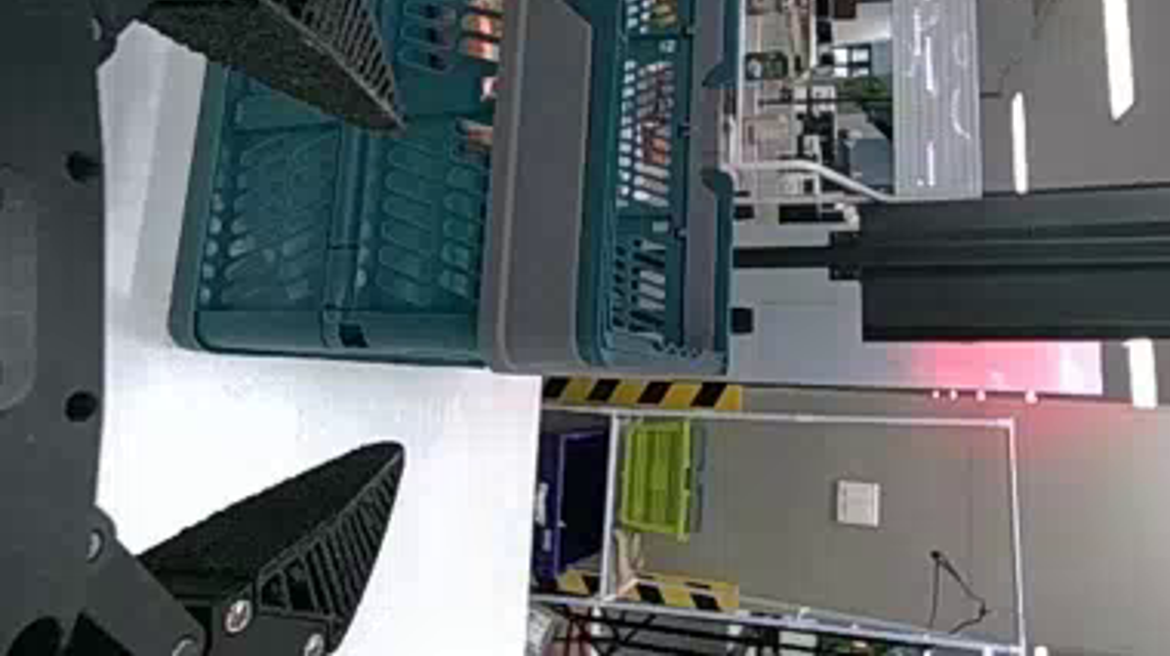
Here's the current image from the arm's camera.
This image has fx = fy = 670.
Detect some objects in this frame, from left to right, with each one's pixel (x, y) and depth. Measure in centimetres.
dark blue plastic crate: [571, 466]; 199.9 cm
yellow-green plastic crate: [660, 463]; 195.4 cm
white wall switch: [857, 503]; 211.0 cm

